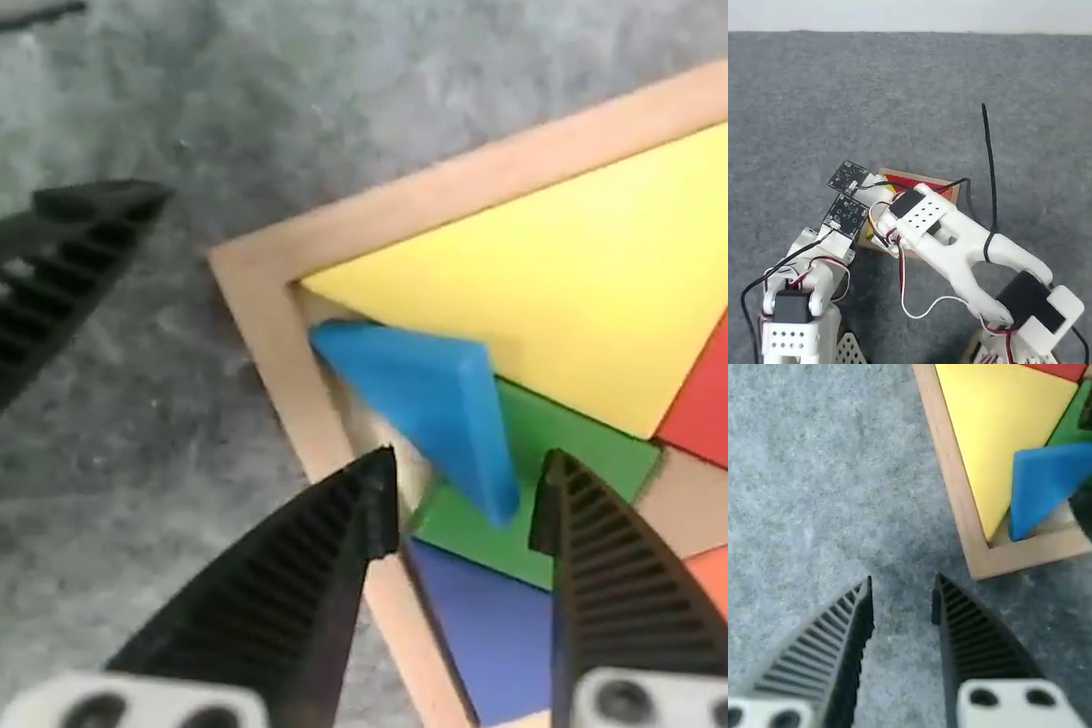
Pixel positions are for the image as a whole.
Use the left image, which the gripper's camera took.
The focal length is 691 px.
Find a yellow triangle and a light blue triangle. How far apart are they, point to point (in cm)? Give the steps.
Yellow triangle: pixel (590, 287), depth ≈ 12.2 cm
Light blue triangle: pixel (424, 398), depth ≈ 11.8 cm
Difference in the image plane ≈ 3.5 cm
Depth difference = 12.2 - 11.8 = 0.4 cm
Distance = sqrt(difference in the image plane^2 + depth difference^2) = sqrt(3.5^2 + 0.4^2) = 3.5 cm
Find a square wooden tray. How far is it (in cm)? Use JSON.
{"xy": [256, 287], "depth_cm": 12.2}
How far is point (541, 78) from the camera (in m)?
0.121
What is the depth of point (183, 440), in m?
0.136
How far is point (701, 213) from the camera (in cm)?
11.9
